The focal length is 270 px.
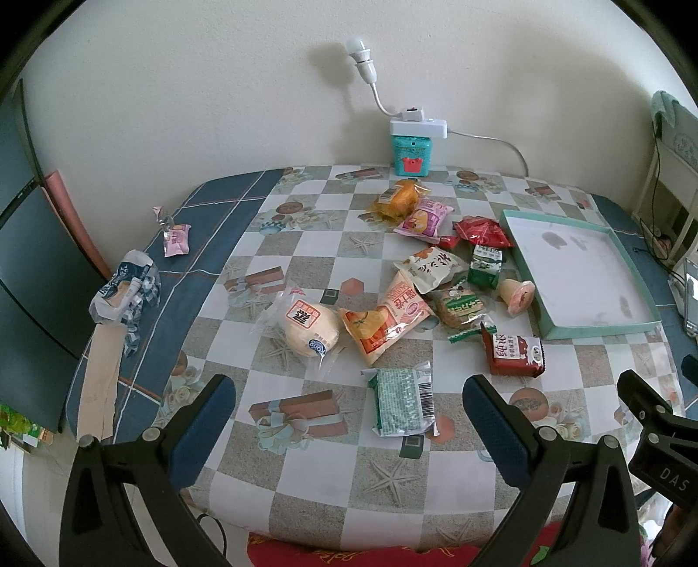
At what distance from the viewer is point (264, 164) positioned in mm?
609

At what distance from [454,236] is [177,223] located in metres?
0.591

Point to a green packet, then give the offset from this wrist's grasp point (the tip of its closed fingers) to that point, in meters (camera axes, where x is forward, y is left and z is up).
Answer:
(404, 402), offset (0.089, -0.050, -0.056)

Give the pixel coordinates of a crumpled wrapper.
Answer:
[124, 290]

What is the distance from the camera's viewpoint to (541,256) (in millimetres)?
342

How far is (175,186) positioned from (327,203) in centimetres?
56.9

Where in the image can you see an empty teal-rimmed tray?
[598,329]

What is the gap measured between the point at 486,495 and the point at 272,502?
196mm

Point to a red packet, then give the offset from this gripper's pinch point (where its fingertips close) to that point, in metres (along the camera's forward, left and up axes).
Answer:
[516, 354], offset (0.103, -0.174, -0.022)

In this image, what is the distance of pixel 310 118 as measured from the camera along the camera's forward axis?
19.93 inches

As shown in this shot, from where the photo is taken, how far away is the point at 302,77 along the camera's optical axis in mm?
425

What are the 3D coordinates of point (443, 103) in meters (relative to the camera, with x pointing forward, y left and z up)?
(0.432, -0.205, 0.419)

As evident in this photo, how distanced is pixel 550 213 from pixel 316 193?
49.5 centimetres

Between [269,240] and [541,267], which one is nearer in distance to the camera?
[541,267]

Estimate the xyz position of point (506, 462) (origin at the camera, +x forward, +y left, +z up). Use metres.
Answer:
(0.064, -0.052, -0.053)

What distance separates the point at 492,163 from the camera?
1.686ft

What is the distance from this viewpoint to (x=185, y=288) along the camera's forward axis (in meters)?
0.378

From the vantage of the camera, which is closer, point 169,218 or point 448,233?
point 448,233

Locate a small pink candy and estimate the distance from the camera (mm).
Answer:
(177, 239), 422 mm

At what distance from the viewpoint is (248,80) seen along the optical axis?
1.406 feet

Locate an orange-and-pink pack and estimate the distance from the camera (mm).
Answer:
[386,316], 267 mm

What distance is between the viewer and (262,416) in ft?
0.811

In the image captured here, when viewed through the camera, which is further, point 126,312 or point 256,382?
point 126,312
